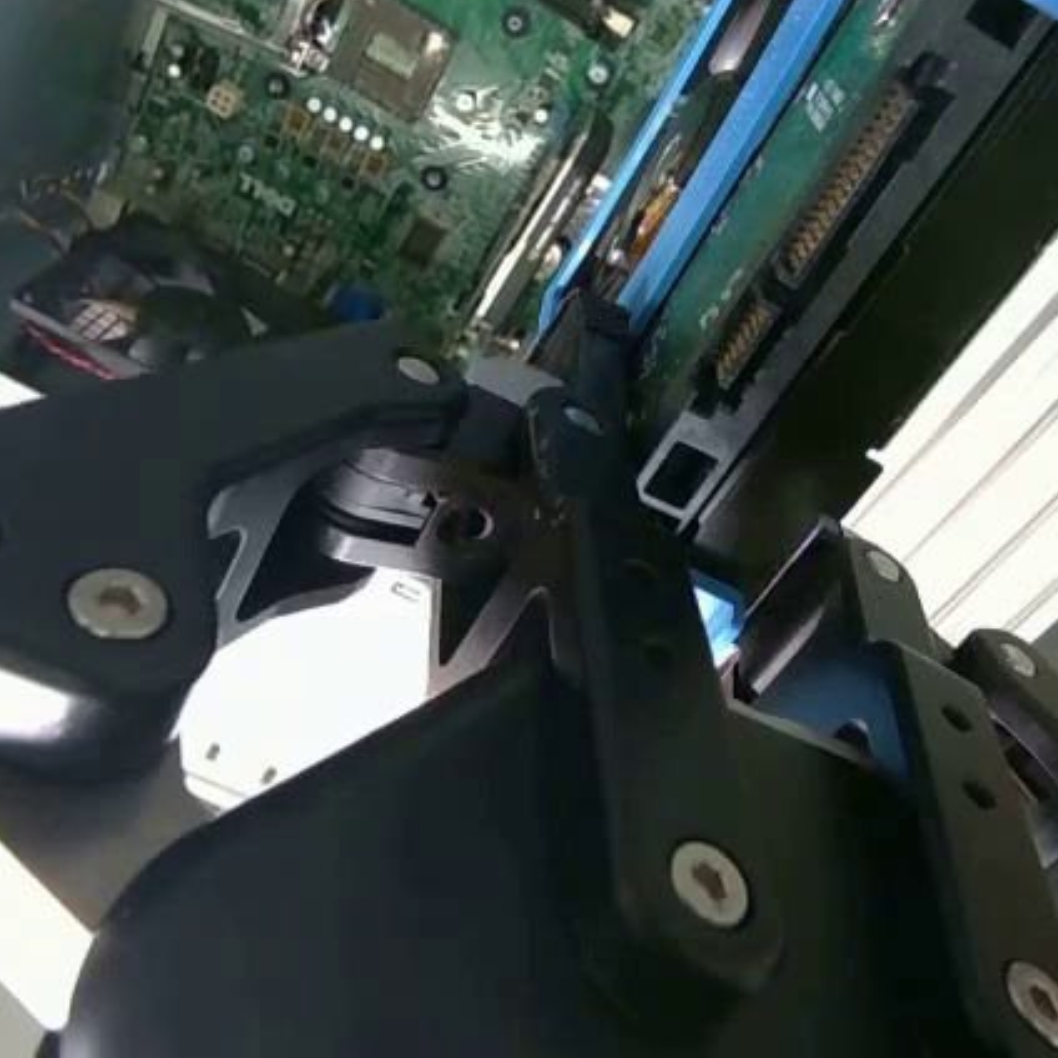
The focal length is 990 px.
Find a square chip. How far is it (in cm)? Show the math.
Pixel: (395, 53)
Edge pixels: (345, 31), (437, 77)
Size in pixels = sqrt((437 - 345)^2 + (77 - 31)^2) = 103 px
True size: about 4.0 cm
Distance = focal length * true size / size in pixels = 990 * 4.0 / 103 = 38.4 cm
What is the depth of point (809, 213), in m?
0.119
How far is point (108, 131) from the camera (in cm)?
42.9
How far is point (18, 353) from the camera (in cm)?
32.9
